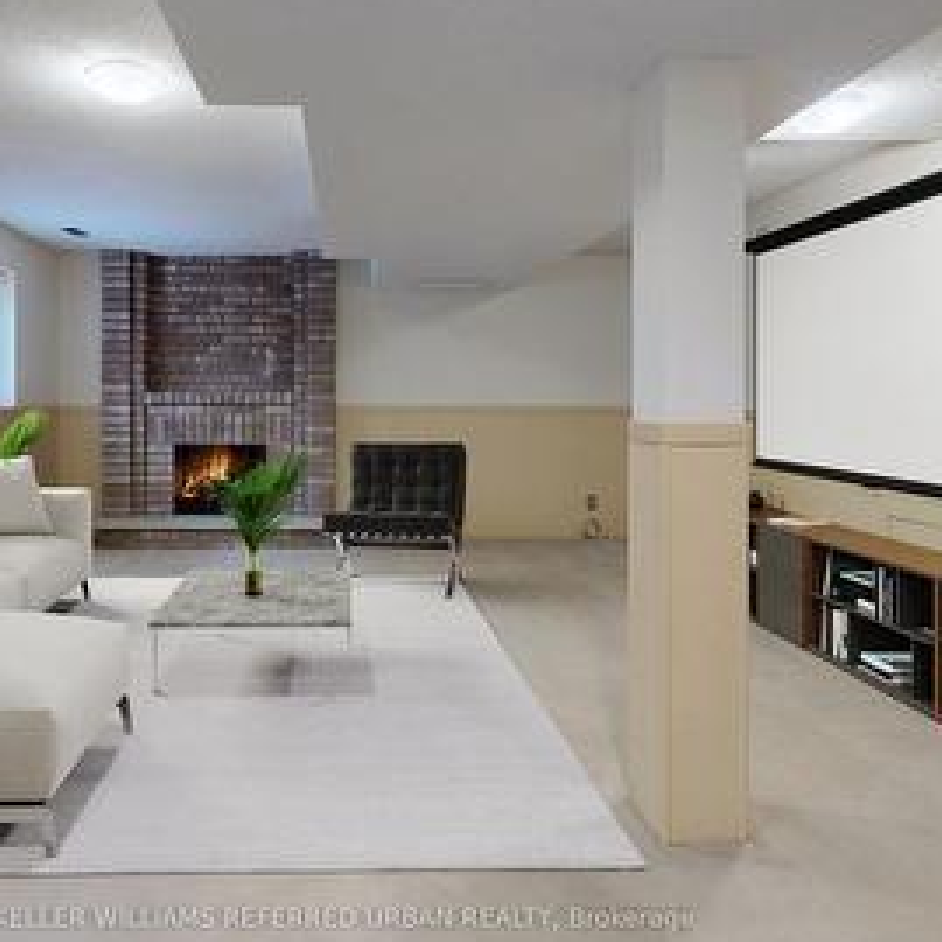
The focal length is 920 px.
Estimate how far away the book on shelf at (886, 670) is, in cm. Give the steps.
Edge pixels: (859, 665), (914, 665)
Real size ≈ 23.4 cm
Size in the image = 914 - 859 = 55 px
Depth = focal length × real size / size in the image = 920 × 23.4 / 55 = 391.4 cm
